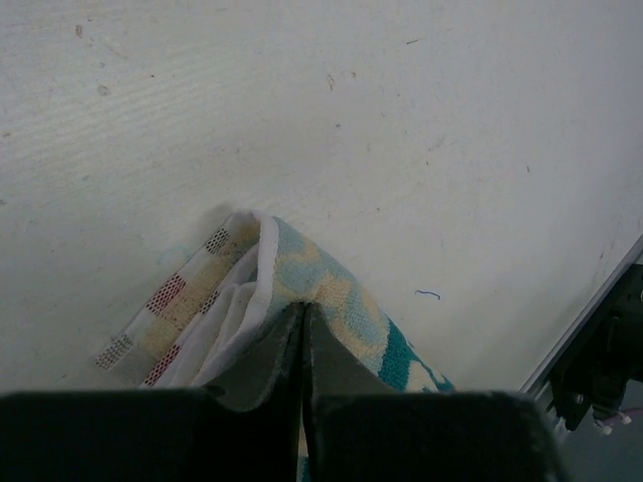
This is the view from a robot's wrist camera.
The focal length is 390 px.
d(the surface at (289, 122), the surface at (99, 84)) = 7 cm
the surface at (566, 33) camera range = 31 cm
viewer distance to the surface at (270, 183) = 17 cm
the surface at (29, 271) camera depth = 12 cm
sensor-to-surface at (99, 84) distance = 13 cm
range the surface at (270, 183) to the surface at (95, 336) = 9 cm
